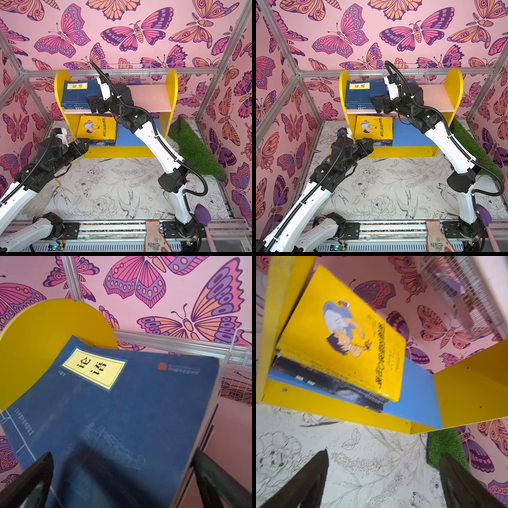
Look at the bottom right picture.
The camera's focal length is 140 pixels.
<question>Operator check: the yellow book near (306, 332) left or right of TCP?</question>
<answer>Left, that's it.</answer>
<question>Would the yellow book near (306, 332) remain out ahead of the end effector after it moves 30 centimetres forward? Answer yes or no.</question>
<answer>No</answer>
